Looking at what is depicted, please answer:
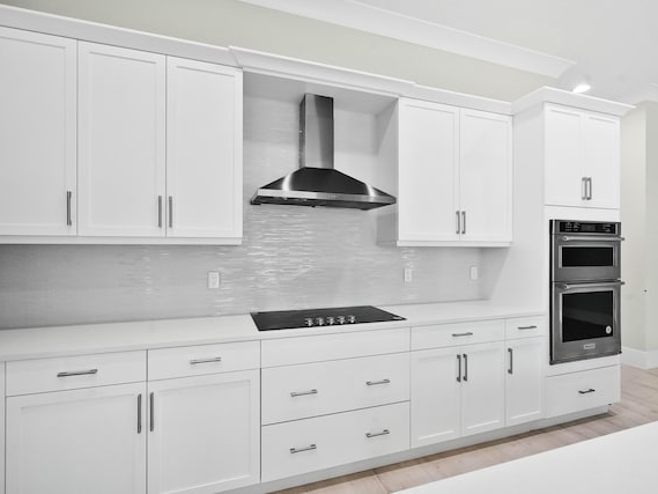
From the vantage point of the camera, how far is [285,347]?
2079mm

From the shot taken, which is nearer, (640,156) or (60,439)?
(60,439)

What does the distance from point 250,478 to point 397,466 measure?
93cm

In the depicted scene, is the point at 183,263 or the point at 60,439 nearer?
the point at 60,439

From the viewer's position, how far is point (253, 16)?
8.62 feet

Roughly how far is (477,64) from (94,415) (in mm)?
3717

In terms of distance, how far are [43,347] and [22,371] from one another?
0.12 meters

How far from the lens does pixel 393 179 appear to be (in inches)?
107

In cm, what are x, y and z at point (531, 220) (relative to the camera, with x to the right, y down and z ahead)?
(155, -20, 285)

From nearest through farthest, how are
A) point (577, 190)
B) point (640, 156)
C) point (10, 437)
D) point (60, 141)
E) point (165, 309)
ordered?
point (10, 437)
point (60, 141)
point (165, 309)
point (577, 190)
point (640, 156)

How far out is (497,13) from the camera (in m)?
2.80

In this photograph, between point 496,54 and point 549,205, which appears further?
point 496,54

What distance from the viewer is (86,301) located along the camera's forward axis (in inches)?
89.0

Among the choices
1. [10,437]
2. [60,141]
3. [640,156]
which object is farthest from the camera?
[640,156]

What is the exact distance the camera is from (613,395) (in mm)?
3004

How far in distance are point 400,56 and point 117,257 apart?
2.57 meters

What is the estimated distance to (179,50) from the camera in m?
2.14

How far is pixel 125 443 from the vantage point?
1.82 metres

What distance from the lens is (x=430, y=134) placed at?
2753mm

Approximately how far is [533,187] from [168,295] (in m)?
2.73

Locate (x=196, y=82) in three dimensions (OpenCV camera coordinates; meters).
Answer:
(-0.77, -0.95, 2.19)

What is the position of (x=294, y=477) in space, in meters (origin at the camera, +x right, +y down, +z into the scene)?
(-0.20, 1.32, 2.15)

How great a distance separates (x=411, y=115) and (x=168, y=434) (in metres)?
2.48
